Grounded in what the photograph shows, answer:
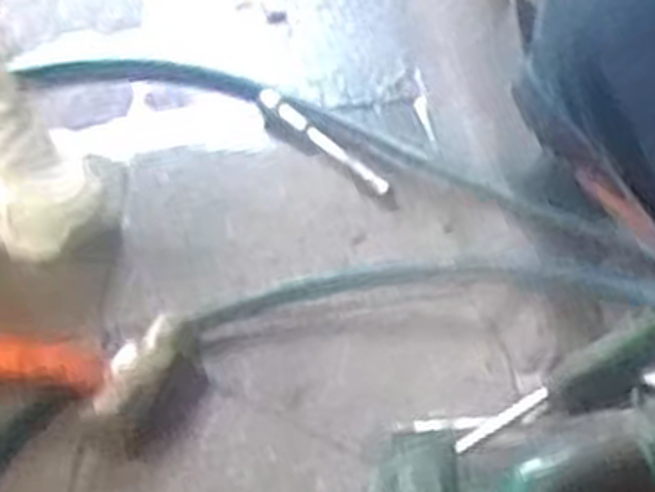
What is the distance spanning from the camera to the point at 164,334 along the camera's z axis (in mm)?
939

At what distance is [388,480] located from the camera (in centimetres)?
74.8

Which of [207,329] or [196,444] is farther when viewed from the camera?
[207,329]

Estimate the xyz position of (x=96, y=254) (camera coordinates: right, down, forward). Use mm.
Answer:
(-177, 6, 1054)

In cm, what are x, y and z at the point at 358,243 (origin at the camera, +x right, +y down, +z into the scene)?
(2.4, -0.2, 107.7)

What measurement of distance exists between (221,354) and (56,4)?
2.036 feet

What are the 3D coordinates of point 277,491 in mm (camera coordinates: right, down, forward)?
(-30, 149, 834)

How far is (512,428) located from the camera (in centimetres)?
83.2

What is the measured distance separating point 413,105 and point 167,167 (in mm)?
228

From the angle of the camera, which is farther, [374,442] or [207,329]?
[207,329]

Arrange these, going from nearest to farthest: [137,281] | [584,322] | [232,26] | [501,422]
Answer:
[501,422] < [584,322] < [137,281] < [232,26]

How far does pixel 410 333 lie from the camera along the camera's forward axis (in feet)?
3.121

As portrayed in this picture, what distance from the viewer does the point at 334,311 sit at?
39.02 inches

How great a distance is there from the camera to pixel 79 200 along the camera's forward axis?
108.5 centimetres

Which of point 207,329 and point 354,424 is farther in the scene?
point 207,329

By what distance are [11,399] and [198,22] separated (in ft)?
1.808

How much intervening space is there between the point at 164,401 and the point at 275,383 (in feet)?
0.252

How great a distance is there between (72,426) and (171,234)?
0.249 meters

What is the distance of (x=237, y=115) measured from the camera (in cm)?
122.5

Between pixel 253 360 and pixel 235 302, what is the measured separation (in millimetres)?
56

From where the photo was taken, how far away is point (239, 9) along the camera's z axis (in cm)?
139.6

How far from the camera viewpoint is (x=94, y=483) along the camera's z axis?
0.844 meters

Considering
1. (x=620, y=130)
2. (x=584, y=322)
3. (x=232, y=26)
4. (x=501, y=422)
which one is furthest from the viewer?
(x=232, y=26)
